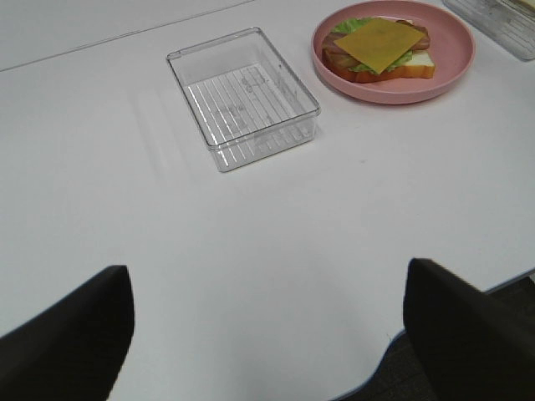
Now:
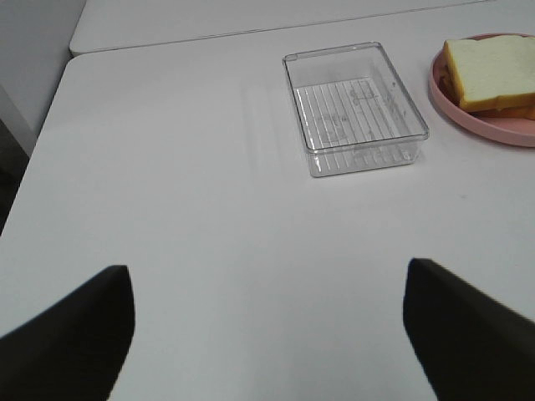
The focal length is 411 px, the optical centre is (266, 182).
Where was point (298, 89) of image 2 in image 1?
[189, 87]
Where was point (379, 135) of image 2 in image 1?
[277, 118]
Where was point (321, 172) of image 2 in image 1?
[228, 166]
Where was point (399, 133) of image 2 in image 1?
[294, 112]
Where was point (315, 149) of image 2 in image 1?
[218, 145]
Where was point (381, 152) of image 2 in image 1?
[282, 134]
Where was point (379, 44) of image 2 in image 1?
[258, 29]
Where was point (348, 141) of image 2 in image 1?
[248, 130]
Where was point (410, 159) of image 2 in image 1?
[309, 136]
